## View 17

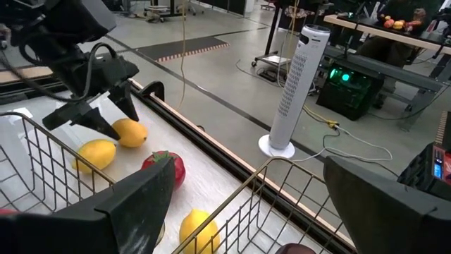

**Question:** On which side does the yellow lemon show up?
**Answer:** left

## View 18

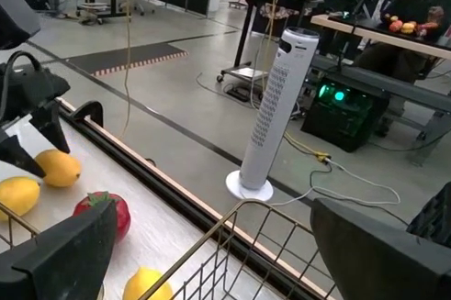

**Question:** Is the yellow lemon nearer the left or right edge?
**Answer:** left

